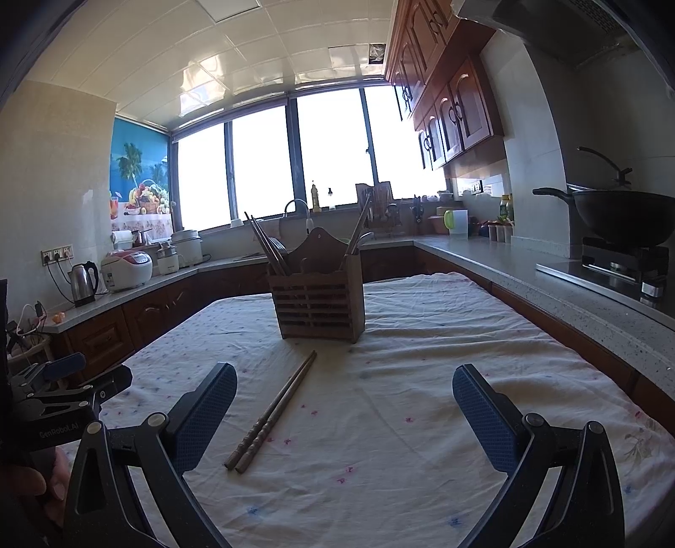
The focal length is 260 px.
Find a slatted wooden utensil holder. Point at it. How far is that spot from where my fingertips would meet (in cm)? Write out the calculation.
Where the fingertips would meet: at (345, 361), depth: about 12.9 cm
Slatted wooden utensil holder: at (317, 301), depth: about 41.3 cm
Ahead = object depth - fingertip depth = 41.3 - 12.9 = 28.4 cm
Right of the fingertips: about -4.2 cm
Down from the fingertips: about -1.7 cm
Straight-line distance = sqrt(ahead^2 + right^2 + down^2) = sqrt(28.4^2 + (-4.2)^2 + (-1.7)^2) = 28.8 cm
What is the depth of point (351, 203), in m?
2.093
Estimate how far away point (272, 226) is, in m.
2.025
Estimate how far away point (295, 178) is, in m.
2.107
